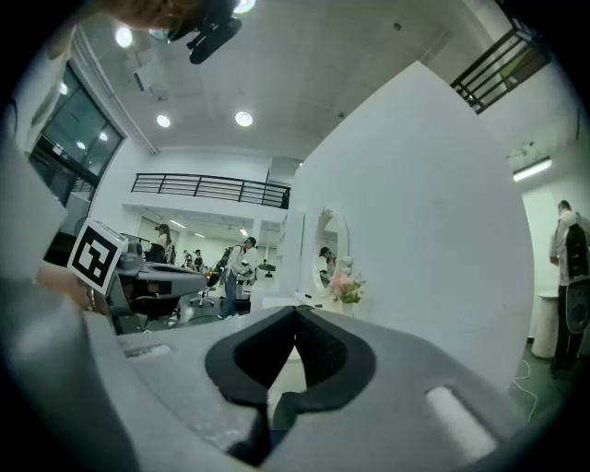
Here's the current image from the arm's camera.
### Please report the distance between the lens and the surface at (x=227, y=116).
The depth is 3.59m.

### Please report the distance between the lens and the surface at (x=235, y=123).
The depth is 3.80m.

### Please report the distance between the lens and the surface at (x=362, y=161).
The depth is 0.77m.

